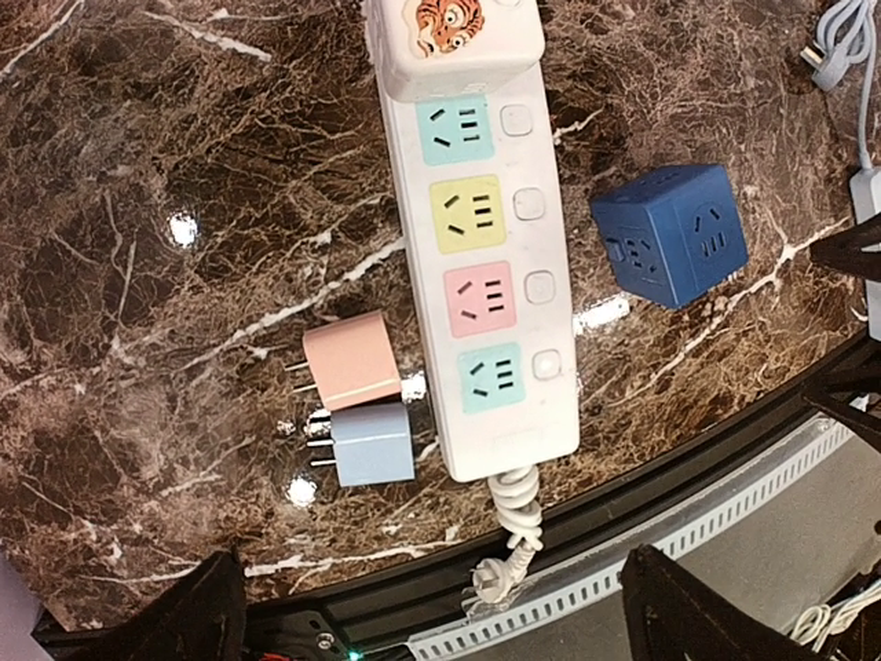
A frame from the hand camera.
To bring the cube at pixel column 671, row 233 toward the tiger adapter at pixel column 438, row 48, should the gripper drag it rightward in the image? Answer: no
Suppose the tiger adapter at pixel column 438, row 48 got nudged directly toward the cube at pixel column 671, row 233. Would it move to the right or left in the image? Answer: right
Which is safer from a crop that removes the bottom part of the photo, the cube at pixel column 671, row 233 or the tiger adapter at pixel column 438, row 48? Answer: the tiger adapter
